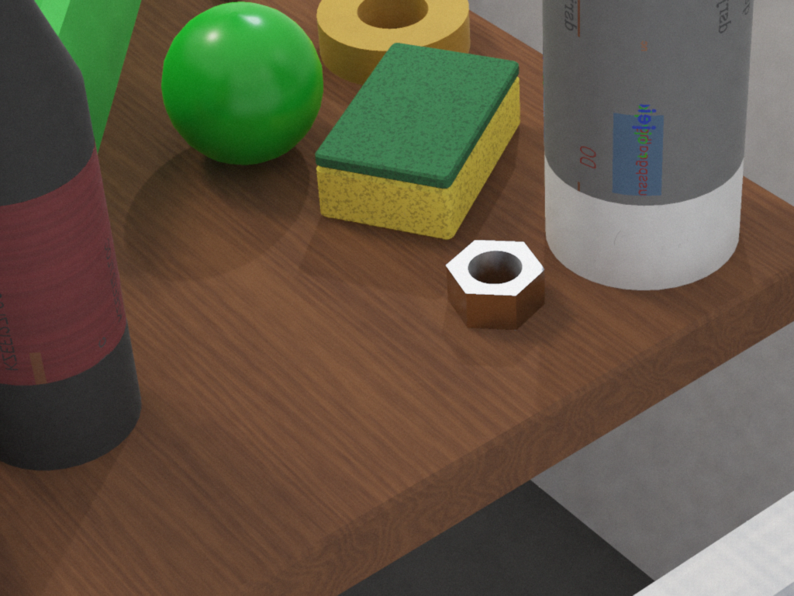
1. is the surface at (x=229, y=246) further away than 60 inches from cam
no
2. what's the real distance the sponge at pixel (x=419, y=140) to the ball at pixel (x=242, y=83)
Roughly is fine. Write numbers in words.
three inches
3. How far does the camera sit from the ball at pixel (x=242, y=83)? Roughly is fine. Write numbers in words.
thirty-two inches
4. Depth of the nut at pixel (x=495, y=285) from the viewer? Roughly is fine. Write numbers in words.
thirty inches
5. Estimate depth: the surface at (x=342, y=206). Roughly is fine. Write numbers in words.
thirty-two inches
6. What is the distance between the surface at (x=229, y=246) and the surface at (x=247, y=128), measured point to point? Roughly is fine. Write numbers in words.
two inches
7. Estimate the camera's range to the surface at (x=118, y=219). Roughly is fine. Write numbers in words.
thirty-three inches
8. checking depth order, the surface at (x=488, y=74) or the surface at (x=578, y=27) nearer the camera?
the surface at (x=578, y=27)
